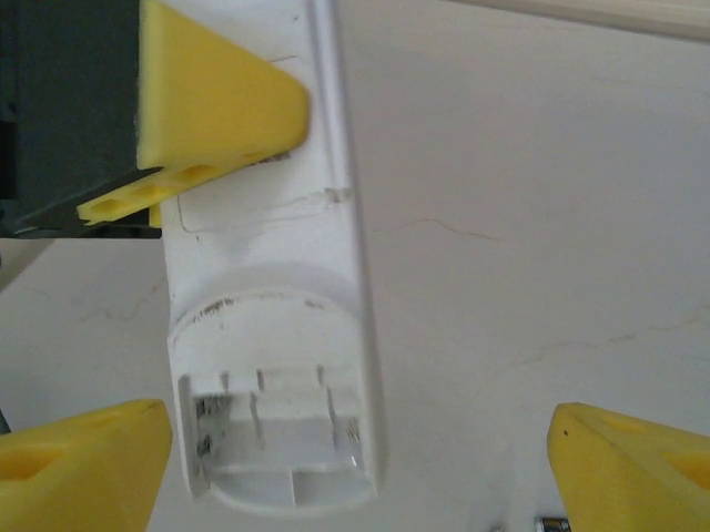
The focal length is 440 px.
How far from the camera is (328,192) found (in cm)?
10.9

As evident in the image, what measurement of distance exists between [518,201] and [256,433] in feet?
1.100

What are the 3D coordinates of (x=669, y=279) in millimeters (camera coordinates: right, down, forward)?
(235, 10, 320)

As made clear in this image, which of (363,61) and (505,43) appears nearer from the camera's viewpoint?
(505,43)

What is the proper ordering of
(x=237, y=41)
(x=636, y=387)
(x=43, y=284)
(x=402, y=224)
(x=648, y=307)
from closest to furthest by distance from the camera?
(x=237, y=41), (x=636, y=387), (x=648, y=307), (x=402, y=224), (x=43, y=284)

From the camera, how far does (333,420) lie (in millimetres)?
117

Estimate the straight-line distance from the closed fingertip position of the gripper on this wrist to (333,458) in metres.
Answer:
0.029

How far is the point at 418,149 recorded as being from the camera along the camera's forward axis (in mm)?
452

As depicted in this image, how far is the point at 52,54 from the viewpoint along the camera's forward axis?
93 millimetres

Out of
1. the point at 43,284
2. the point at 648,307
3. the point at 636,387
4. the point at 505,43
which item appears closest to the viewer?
the point at 636,387

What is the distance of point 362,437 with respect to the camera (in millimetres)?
110

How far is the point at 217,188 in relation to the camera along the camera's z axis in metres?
0.114

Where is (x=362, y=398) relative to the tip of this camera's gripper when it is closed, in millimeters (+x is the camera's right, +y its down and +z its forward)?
(1, -1, 14)

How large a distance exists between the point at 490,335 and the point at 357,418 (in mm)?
251

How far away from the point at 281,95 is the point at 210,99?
17mm

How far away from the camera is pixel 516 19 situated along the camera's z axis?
0.504 metres

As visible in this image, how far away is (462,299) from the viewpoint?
14.16 inches

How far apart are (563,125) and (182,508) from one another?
0.475 m

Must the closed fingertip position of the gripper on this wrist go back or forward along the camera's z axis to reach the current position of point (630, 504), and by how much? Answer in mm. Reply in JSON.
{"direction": "back", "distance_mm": 26}

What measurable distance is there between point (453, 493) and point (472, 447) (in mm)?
33

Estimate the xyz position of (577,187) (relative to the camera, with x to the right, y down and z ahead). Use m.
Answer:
(0.196, -0.068, 0.378)

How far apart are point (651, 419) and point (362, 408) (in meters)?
0.268

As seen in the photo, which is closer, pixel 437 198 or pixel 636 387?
pixel 636 387

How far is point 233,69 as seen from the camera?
0.315 ft

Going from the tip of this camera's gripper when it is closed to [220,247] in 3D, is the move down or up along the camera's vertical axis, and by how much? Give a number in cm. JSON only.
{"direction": "up", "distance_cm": 3.8}

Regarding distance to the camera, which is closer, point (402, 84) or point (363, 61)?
point (402, 84)

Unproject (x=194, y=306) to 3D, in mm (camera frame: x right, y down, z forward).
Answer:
(-41, 11, 114)
